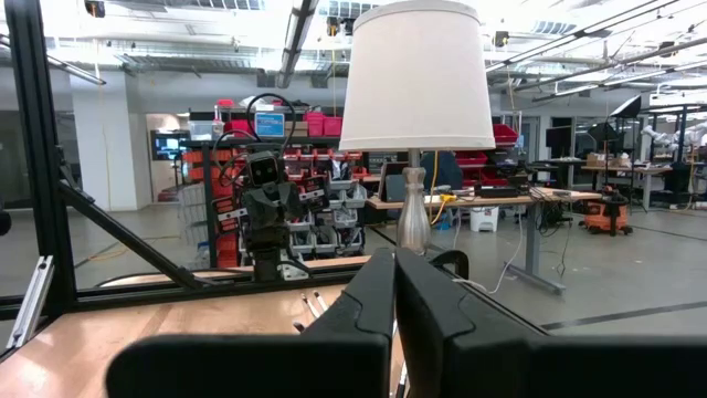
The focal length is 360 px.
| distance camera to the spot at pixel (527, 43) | 498.1 centimetres. |
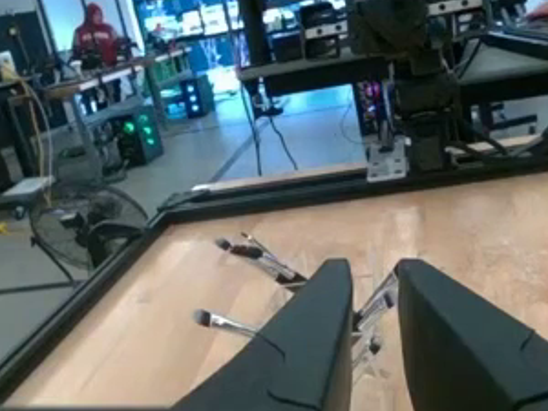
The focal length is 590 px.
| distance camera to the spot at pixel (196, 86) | 537.0 centimetres. |
